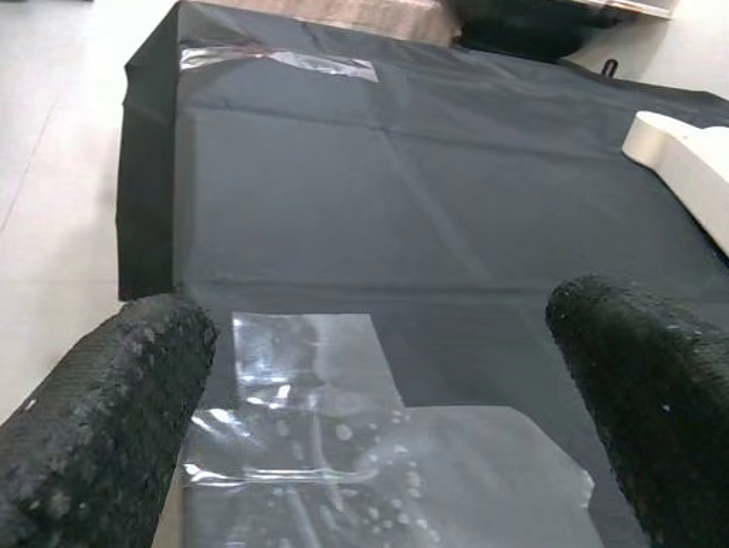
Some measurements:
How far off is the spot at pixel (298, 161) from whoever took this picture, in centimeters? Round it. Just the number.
35
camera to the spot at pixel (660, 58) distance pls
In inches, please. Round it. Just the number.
41
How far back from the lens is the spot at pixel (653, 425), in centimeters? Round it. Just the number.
8
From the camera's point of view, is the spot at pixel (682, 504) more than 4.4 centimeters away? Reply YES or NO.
YES
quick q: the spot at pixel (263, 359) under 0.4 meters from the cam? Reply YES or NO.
YES
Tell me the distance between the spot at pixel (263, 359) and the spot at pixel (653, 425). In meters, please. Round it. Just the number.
0.15
